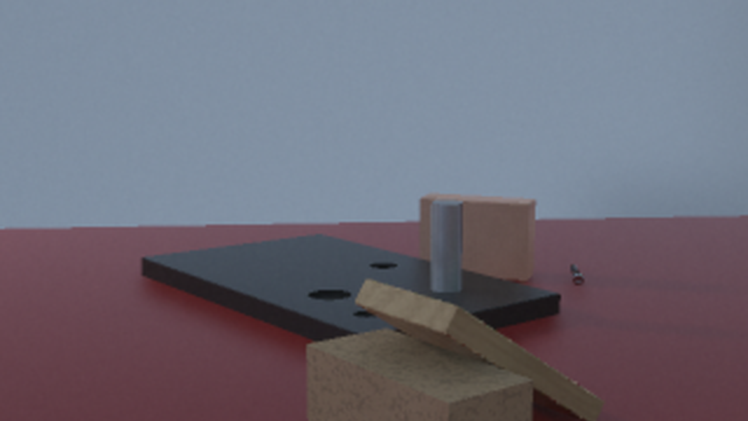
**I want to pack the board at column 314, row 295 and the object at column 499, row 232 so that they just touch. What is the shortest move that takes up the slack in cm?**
0.4 cm

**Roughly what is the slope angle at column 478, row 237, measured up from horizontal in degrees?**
90°

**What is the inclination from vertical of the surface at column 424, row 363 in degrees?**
90°

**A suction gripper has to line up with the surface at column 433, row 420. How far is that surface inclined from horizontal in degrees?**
90°

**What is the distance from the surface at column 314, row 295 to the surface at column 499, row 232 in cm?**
12.0 cm

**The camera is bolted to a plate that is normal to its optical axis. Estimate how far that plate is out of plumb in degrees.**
9°

